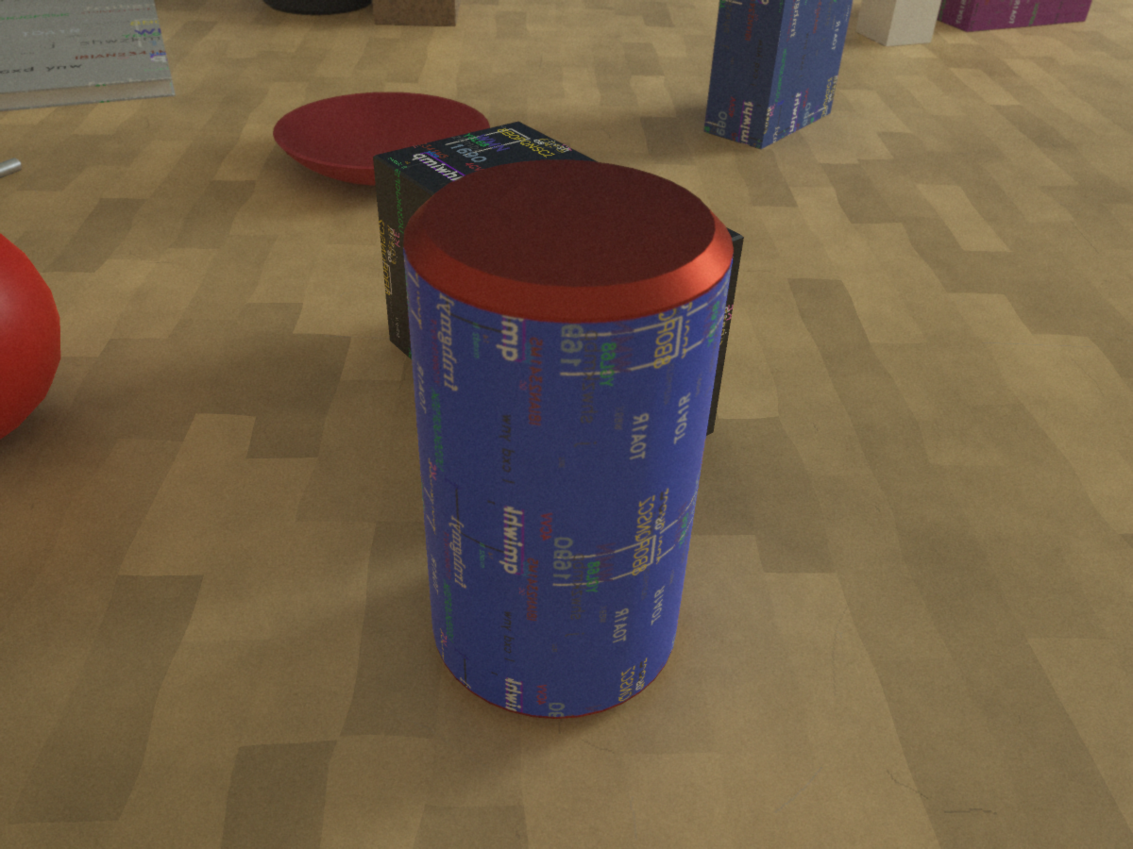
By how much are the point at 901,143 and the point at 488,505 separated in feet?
1.52

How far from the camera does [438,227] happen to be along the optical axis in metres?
0.19

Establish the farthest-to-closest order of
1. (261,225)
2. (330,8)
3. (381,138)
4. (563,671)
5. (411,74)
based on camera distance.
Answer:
(330,8) > (411,74) > (381,138) > (261,225) > (563,671)

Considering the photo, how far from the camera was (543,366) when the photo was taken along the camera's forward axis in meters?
0.17

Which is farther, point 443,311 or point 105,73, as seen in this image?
point 105,73

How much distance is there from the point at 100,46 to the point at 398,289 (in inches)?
16.49

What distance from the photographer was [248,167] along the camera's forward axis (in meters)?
0.51

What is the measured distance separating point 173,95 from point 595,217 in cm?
49.7

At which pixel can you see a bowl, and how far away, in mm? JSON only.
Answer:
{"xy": [368, 129], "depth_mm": 542}

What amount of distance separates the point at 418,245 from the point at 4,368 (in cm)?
17.6

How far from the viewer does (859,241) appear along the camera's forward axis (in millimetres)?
464

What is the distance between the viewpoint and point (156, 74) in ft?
1.94

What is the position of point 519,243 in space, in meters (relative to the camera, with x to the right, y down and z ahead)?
(-0.009, -0.034, 0.182)

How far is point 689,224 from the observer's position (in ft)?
0.63

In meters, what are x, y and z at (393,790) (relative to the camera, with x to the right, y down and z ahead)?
(-0.040, 0.085, 0.225)

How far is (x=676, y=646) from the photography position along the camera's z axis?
26.2cm

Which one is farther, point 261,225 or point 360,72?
point 360,72

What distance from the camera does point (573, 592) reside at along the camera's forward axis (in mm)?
211
